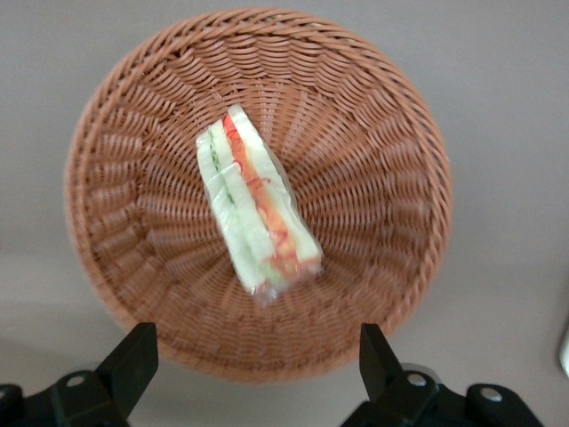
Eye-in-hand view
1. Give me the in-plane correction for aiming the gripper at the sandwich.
About 0.6 cm to the left and 4.8 cm up.
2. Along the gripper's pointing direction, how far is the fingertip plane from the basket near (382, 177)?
That'd be 14.0 cm.
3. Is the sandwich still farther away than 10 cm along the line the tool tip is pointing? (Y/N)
N
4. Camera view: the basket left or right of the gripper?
Looks like right.
